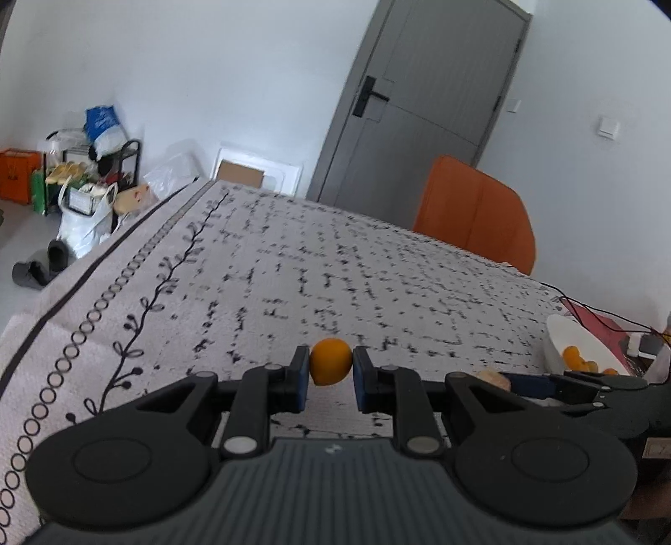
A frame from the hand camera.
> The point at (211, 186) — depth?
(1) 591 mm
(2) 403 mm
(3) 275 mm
2
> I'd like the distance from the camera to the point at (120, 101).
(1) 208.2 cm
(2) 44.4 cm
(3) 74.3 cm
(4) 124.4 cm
4
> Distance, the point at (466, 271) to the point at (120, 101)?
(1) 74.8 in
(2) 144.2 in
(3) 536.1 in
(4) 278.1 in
1
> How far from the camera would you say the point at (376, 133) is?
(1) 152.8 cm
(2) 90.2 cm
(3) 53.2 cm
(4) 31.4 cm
1
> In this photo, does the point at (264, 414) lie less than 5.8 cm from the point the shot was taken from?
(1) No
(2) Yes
1
